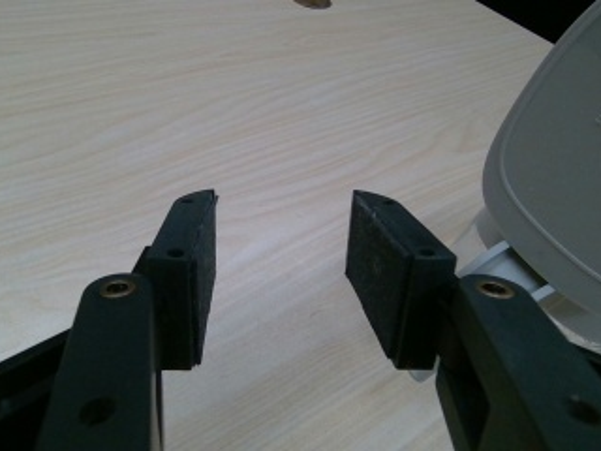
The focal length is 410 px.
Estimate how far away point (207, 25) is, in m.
0.402
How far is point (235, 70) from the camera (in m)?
0.356
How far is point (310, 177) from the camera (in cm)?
28.1
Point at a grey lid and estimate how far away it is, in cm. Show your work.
Pixel: (583, 170)
Edge pixels: (569, 27), (569, 297)
Span in pixels = 297 - 27 = 270 px
Actual span ~ 7.7 cm
Distance from the camera = focal length * actual span / span in pixels = 410 * 7.7 / 270 = 11.7 cm
